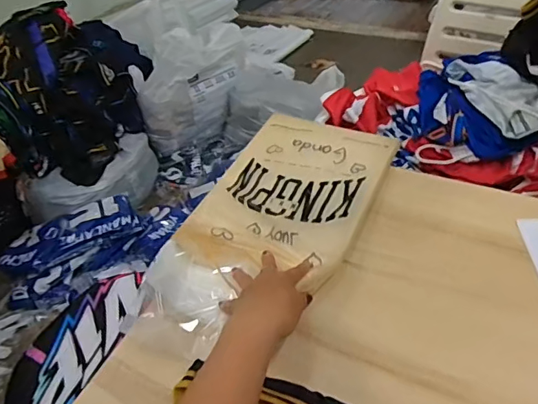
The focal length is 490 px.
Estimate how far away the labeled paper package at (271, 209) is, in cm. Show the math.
Edge pixels: (301, 119), (224, 273)
Real span: about 25.2 cm
Apparent span = sqrt((301 - 224)^2 + (273 - 119)^2) = 172 px
Distance = focal length * real span / apparent span = 490 * 25.2 / 172 = 71.8 cm
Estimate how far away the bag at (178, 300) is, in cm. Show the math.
Edge pixels: (188, 257), (148, 349)
Real span: about 12.2 cm
Apparent span = sqrt((188 - 148)^2 + (349 - 257)^2) = 100 px
Distance = focal length * real span / apparent span = 490 * 12.2 / 100 = 59.8 cm
